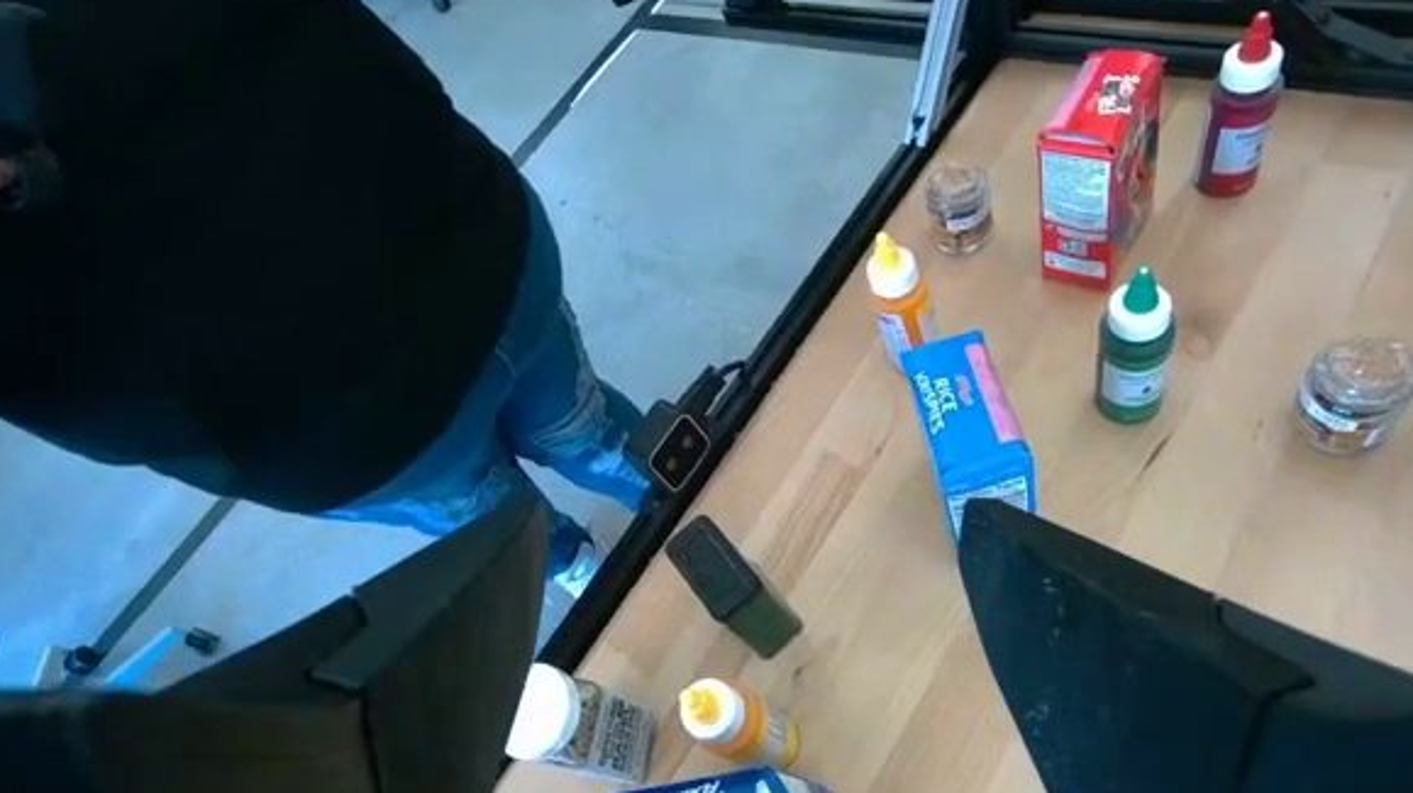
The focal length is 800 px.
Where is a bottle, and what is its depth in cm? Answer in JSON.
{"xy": [1245, 93], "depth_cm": 44.1}
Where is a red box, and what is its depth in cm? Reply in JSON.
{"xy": [1099, 132], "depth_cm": 41.4}
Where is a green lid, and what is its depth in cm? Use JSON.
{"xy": [1143, 284], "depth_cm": 37.6}
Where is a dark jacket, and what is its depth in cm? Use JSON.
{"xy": [220, 320], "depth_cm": 49.1}
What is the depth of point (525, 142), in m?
2.43
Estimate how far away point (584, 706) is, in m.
0.40
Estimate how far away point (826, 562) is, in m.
0.48
